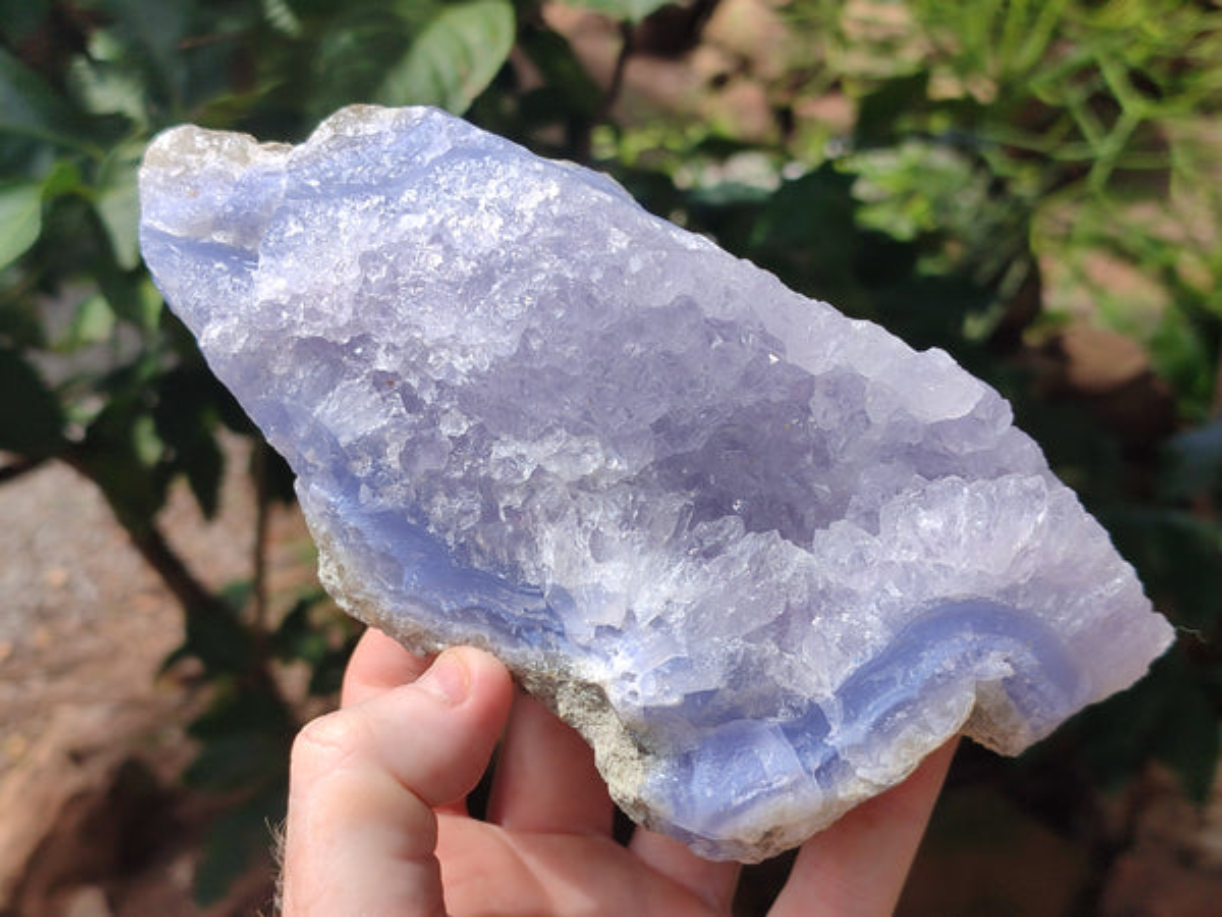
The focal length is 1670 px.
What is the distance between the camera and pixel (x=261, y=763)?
40.5 centimetres.
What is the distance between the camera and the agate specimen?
27.1 centimetres.
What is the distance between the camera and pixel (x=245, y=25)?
34.2 centimetres.
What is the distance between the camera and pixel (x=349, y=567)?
28.1 centimetres.
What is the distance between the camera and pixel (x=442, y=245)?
26.9 centimetres.
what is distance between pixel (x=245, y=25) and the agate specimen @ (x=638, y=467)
13.9 centimetres.
